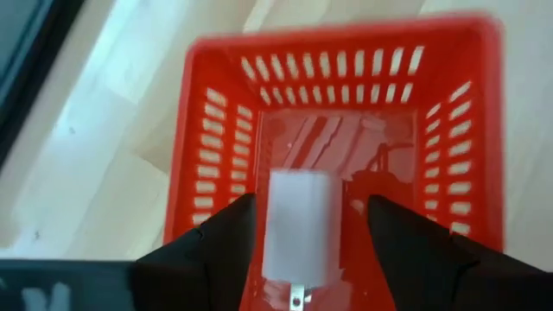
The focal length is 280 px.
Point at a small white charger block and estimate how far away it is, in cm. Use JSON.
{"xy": [304, 210], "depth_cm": 10.1}
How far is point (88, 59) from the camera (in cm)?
20.9
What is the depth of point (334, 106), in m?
0.147
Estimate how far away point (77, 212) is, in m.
0.192
